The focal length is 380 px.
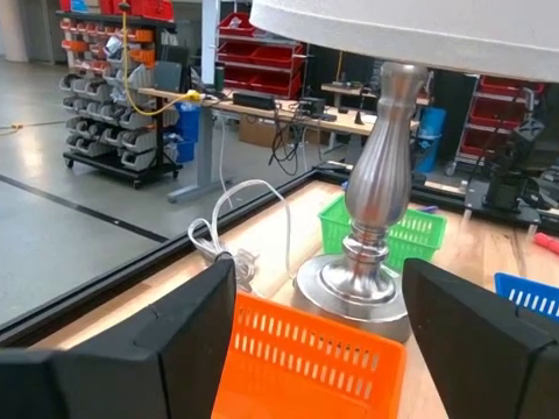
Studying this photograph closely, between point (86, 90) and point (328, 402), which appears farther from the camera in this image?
point (86, 90)

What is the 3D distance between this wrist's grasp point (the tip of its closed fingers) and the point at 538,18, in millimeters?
184

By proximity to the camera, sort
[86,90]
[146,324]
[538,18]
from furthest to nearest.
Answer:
[86,90] → [538,18] → [146,324]

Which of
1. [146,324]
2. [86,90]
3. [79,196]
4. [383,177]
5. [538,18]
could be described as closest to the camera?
[146,324]

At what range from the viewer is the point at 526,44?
0.190m

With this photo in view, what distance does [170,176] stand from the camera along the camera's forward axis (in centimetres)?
295.7

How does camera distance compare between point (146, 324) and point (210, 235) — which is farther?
point (210, 235)

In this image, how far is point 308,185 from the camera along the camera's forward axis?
774mm

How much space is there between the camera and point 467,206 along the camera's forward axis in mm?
683

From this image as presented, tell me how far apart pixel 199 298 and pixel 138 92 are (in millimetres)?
2657

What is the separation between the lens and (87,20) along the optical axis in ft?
8.305

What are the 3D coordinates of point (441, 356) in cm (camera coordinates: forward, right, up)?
(8.4, 3.7, -3.3)

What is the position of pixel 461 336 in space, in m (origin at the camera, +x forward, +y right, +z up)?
(0.076, 0.038, -0.026)

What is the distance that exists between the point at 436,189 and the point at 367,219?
512mm

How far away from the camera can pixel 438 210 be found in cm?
71.6

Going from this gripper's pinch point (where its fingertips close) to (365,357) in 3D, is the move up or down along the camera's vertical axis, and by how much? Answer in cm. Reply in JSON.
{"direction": "down", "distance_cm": 9.0}

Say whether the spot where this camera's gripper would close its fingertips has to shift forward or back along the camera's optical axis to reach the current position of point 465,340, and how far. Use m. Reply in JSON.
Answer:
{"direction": "back", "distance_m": 0.034}

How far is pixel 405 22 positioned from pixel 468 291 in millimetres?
168

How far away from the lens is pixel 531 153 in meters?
0.613

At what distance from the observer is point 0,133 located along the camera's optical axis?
3445mm

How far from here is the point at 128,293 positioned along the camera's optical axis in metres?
0.385

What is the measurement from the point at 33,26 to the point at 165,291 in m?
6.093

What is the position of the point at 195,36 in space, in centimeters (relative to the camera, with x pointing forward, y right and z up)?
(252.2, -56.0, 115.0)

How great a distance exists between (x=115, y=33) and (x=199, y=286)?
281.5 centimetres

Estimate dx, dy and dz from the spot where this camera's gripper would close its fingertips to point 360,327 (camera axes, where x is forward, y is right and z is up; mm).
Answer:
(224, 60, -85)

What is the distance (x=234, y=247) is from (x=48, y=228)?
6.298ft

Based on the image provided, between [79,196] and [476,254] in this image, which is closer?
[476,254]
